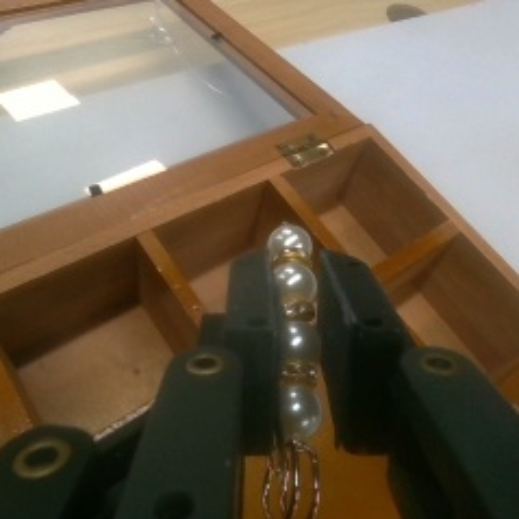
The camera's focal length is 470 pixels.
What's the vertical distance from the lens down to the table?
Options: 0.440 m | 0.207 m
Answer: 0.207 m
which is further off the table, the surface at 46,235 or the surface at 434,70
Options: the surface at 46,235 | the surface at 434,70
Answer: the surface at 46,235
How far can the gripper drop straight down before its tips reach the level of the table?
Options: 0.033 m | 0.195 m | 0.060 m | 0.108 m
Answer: 0.108 m
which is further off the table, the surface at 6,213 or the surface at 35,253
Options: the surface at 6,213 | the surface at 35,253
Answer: the surface at 35,253
